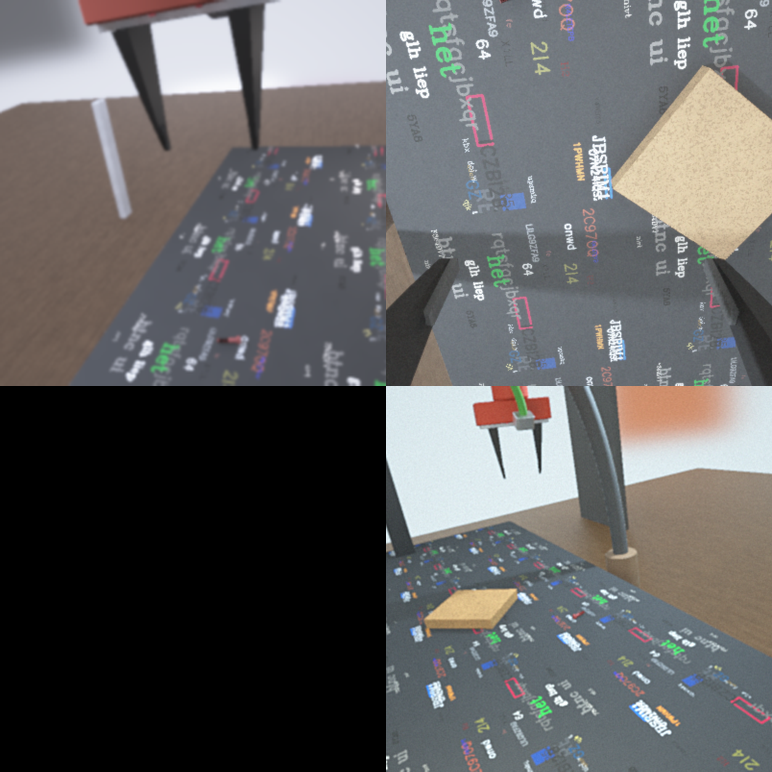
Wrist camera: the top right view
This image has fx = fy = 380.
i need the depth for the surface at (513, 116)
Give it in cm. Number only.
38.7
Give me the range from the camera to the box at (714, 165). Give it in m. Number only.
0.391
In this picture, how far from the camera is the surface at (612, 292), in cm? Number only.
48.5
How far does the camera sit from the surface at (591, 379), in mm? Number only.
550
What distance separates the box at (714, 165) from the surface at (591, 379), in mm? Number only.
357
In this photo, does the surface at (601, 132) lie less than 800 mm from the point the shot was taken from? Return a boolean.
true
